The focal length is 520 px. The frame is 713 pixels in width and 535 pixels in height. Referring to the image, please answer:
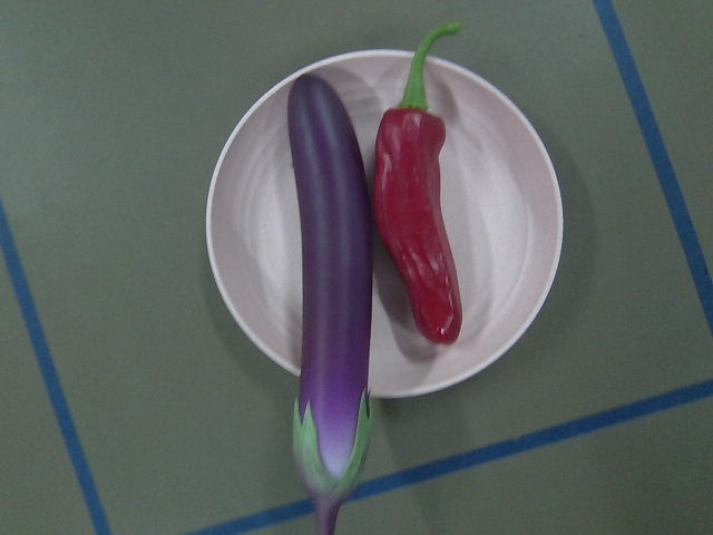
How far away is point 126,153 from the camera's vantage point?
330 mm

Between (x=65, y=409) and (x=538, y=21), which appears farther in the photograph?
(x=65, y=409)

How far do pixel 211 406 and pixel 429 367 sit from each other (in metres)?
0.141

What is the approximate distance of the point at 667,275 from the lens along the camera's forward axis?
1.012ft

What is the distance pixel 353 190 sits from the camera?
0.931 ft

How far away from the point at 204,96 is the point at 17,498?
0.289 m

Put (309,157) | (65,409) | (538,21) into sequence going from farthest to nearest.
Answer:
(65,409), (538,21), (309,157)

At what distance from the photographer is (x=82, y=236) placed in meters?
0.333

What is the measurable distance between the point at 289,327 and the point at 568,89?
221mm

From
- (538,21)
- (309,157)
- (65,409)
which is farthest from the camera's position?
(65,409)

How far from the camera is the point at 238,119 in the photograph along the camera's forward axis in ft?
1.066

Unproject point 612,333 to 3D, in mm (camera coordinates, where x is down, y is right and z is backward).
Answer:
(39, 154, -311)

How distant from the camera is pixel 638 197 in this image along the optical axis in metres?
0.309

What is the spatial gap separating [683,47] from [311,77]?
0.223 metres

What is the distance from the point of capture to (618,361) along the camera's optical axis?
31.1 cm

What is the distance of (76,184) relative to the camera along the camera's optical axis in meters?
0.333

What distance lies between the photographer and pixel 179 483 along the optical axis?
1.079 feet

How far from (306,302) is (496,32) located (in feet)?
0.653

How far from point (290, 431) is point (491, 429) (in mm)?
125

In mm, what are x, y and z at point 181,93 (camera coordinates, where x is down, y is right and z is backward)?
(-112, -111, -328)

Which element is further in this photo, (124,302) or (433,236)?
(124,302)

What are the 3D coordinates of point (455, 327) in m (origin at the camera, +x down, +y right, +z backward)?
(0.032, 0.056, -0.291)

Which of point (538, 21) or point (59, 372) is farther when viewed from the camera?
point (59, 372)
